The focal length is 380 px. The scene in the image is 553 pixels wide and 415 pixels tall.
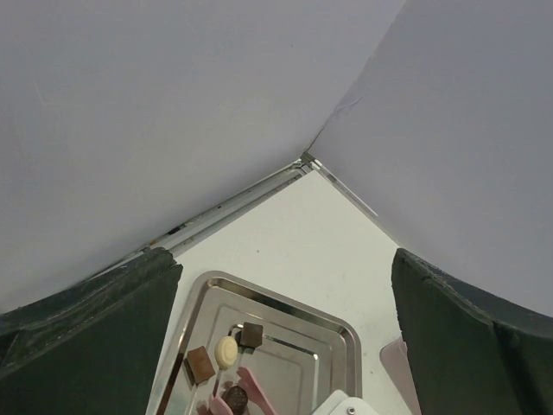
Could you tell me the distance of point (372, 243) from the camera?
0.737 metres

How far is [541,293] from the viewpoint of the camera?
0.673 meters

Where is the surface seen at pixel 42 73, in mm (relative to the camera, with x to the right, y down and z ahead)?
(-144, -83, 237)

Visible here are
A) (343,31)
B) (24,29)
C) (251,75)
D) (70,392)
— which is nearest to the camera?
(70,392)

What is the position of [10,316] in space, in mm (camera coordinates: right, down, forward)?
(-59, 24, 84)

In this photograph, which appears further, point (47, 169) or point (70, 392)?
point (47, 169)

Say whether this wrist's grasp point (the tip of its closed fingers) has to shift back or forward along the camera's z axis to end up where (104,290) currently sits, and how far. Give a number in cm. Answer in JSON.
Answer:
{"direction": "back", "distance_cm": 5.0}

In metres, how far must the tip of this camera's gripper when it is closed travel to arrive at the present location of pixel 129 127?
0.243

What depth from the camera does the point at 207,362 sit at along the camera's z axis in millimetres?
424

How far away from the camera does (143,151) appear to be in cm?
37.8

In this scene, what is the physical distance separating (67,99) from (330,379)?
441 mm

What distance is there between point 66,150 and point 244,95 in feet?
0.711

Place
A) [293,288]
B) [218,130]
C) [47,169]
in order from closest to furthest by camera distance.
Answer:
[47,169]
[218,130]
[293,288]

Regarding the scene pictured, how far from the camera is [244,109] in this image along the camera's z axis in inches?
18.61

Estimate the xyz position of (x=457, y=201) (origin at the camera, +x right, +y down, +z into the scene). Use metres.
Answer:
(0.349, -0.011, 0.703)

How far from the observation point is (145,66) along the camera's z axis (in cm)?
29.6

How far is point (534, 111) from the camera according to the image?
57.0 centimetres

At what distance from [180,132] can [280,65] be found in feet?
0.506

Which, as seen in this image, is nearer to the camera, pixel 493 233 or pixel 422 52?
pixel 422 52

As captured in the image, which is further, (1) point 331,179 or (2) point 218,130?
(1) point 331,179

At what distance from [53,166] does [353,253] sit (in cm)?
51.8

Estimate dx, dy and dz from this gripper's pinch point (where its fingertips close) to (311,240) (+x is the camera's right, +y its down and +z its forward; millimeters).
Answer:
(61, 40, 514)

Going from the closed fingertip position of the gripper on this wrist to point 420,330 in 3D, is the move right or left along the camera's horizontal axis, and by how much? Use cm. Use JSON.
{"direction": "right", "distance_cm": 4.2}

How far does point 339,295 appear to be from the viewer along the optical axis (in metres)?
0.605

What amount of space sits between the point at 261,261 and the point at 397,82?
412mm

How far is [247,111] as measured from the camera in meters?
0.484

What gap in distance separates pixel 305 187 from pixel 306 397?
1.345ft
